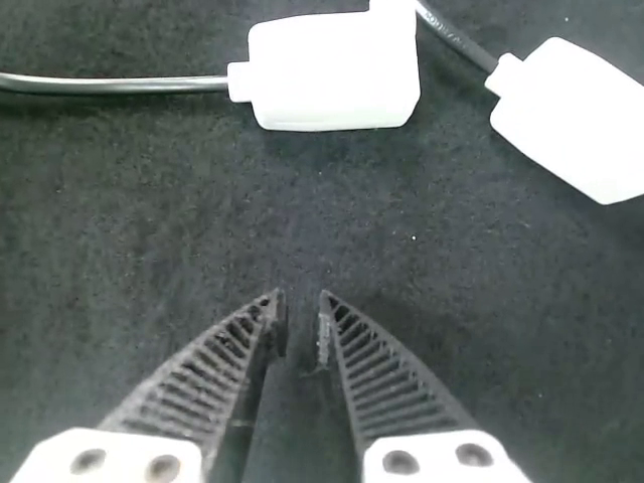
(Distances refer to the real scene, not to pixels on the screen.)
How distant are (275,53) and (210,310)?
0.078 m

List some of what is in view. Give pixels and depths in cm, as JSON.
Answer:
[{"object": "white plug", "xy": [326, 71], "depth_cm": 13.1}]

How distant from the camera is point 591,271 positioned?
141 mm

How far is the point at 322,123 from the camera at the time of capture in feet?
0.462

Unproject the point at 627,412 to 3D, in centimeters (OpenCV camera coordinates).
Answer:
(9.3, 5.3, 13.6)

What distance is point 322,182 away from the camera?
143 millimetres

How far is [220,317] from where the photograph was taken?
0.451ft

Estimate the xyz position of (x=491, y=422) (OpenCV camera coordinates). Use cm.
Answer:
(5.2, 5.5, 13.5)

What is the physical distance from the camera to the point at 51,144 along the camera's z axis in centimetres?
14.4

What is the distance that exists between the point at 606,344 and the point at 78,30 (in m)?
0.193

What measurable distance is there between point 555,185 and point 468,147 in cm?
3.0

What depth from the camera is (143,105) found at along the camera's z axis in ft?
0.479

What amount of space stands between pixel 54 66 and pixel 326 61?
3.49 inches

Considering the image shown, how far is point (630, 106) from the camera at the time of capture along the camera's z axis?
141 mm

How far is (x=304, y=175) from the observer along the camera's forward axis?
0.144 metres
